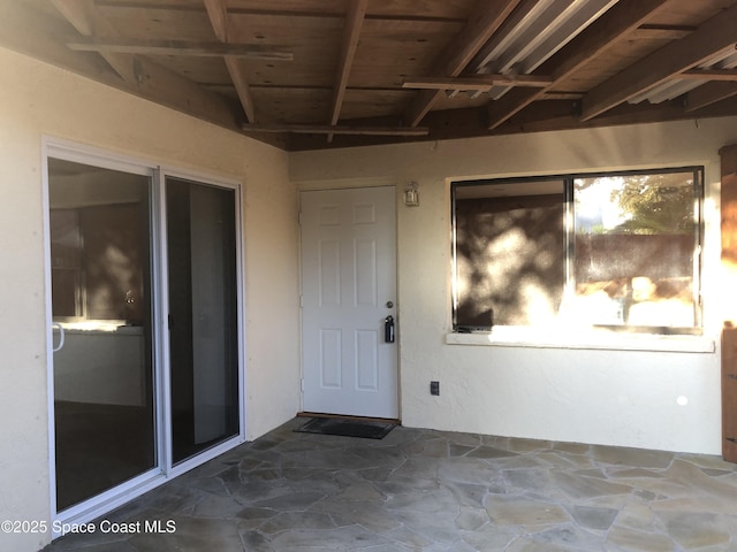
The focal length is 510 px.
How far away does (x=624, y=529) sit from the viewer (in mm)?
2664

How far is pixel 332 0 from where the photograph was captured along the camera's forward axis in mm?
2369

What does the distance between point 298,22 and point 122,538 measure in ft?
9.21

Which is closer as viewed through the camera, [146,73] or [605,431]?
[146,73]

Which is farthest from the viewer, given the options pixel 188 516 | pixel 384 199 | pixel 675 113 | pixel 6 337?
pixel 384 199

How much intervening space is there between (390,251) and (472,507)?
231 cm

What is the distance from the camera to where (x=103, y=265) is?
2.95 meters

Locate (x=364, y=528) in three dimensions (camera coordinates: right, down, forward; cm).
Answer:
(-2, 136, 273)

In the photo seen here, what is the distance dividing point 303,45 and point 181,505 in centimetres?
276

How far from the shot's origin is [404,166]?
439 cm

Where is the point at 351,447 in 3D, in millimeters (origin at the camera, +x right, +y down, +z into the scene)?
(-130, 1340, 3943)

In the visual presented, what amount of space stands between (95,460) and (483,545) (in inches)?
86.1

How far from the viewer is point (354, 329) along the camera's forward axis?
186 inches

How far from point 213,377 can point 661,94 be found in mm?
3773

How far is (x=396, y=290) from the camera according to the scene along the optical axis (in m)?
4.55

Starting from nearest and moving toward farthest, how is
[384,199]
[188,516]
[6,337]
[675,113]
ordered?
[6,337] < [188,516] < [675,113] < [384,199]

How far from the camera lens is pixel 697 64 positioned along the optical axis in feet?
8.98

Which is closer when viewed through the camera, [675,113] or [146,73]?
[146,73]

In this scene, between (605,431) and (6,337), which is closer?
(6,337)

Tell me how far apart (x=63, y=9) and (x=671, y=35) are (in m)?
2.99

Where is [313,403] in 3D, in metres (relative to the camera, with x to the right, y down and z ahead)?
(-0.52, 1.22, 4.85)

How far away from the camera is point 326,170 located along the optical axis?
462cm

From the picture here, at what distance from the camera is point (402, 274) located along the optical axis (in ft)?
14.5
